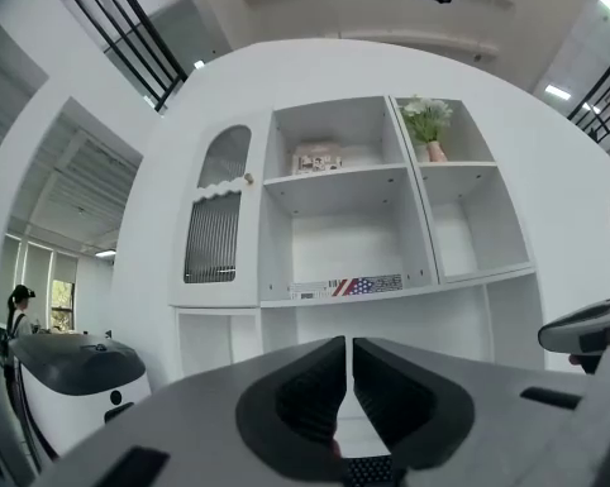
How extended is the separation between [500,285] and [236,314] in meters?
0.763

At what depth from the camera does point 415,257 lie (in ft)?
1.427

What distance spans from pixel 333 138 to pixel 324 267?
51.7 cm

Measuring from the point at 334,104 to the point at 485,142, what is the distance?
19.96 inches

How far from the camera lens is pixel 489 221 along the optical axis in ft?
1.383

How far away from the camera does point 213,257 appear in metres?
0.490

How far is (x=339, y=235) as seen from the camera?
2.188 feet

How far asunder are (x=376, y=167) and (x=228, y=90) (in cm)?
141.7

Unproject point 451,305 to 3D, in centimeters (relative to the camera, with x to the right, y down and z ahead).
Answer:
(47.9, 21.2, 50.1)

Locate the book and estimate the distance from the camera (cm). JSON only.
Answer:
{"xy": [349, 286], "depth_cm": 39.6}

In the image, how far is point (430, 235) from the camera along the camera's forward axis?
14.38 inches

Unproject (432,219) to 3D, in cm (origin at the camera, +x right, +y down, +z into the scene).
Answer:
(28.8, -5.8, 37.4)

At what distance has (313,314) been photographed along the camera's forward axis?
627 mm

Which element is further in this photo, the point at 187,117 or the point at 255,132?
the point at 187,117

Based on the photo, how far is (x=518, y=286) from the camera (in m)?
0.317

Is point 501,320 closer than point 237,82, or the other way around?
point 501,320

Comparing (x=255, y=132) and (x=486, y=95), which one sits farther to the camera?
(x=486, y=95)

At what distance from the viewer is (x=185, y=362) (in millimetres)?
458
